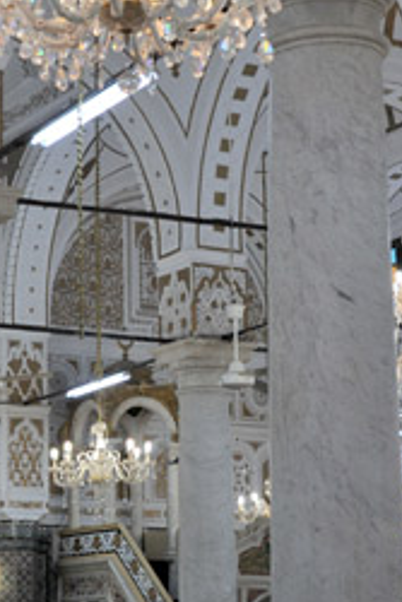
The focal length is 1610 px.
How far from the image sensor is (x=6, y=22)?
4.50 metres

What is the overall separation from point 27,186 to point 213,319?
3.76 meters

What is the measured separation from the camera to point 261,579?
17.0 metres

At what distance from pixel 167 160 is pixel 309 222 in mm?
7608

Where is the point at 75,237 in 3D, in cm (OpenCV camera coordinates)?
(-132, -67, 1694)

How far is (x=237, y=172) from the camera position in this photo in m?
12.0

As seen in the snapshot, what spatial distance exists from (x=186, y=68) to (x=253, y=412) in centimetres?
634

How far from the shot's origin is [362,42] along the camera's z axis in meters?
4.87

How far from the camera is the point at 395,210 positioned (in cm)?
1754

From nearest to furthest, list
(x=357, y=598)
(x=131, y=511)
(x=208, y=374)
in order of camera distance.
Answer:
1. (x=357, y=598)
2. (x=208, y=374)
3. (x=131, y=511)

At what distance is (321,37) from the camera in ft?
15.8

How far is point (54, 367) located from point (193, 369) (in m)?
5.21

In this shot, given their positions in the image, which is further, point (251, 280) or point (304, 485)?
point (251, 280)

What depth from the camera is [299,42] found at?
4841 mm

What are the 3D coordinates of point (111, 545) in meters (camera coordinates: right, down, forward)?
(-0.84, 2.32, 15.15)

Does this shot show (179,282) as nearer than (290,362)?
No

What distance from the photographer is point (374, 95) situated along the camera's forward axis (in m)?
4.87

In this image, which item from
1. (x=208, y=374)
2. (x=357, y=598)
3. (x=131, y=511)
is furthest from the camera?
(x=131, y=511)

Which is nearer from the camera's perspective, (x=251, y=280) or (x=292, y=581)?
(x=292, y=581)

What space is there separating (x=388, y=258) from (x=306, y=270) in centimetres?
32

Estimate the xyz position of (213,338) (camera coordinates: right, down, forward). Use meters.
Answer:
(0.09, 0.27, 11.72)

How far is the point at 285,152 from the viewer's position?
4781mm

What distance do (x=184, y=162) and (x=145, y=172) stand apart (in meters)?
0.48
